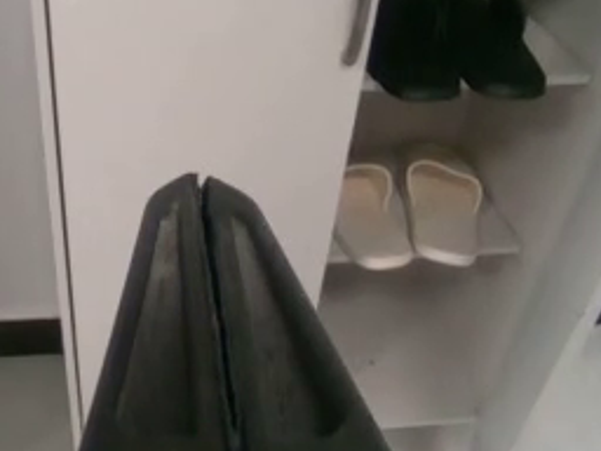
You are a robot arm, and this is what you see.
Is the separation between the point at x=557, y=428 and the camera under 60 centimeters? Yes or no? No.
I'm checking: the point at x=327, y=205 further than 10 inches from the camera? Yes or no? Yes.
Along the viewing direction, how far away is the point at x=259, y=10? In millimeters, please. It's roughly 581 millimeters from the lens.
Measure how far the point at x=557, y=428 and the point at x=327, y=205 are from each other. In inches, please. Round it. Best guess: 25 inches.
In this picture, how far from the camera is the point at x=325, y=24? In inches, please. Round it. Looks like 24 inches.
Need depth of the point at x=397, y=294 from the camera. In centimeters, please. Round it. Close to 112 centimeters.
